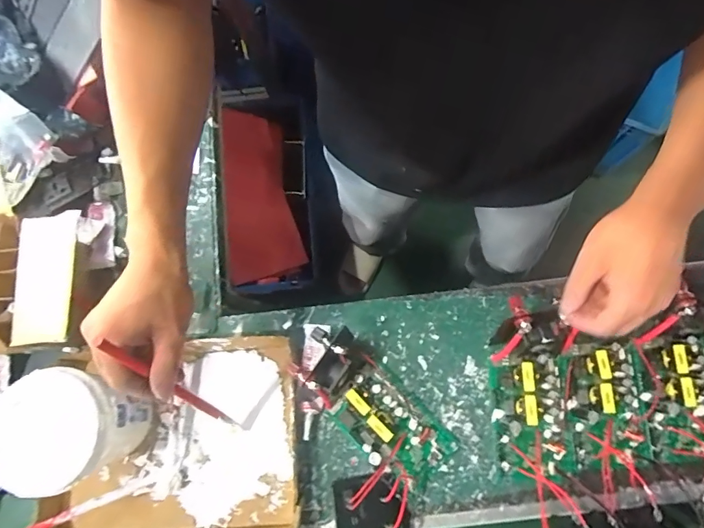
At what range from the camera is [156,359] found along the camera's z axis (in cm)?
37.5

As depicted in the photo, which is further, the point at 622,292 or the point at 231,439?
the point at 231,439

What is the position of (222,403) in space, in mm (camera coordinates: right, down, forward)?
(-168, 183, 563)

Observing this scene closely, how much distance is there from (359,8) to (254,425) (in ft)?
1.576

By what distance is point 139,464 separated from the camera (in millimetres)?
558

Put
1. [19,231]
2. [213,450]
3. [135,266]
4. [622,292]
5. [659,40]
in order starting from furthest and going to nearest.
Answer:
[213,450] → [19,231] → [135,266] → [622,292] → [659,40]

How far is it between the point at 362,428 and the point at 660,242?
0.384 metres

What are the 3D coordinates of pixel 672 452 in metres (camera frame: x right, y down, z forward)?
(0.393, 0.231, 0.494)

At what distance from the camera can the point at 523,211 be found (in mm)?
537

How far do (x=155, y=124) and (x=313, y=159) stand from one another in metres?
0.772

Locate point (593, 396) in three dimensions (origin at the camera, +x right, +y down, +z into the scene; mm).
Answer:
(298, 163, 502)

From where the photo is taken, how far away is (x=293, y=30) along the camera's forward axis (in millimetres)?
298

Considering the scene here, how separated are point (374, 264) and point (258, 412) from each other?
80.6 centimetres

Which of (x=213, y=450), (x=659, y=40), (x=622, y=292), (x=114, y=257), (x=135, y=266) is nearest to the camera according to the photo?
(x=659, y=40)

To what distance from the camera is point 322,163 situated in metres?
1.116

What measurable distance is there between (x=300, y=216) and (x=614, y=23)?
0.912m

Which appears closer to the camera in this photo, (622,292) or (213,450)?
(622,292)

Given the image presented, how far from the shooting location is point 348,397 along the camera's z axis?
0.526 meters

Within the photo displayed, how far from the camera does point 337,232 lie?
3.875ft

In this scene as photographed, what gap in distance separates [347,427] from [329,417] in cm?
3.2

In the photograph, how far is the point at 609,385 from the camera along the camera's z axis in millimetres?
491

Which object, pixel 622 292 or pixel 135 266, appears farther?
pixel 135 266

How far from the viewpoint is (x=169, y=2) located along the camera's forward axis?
0.336m
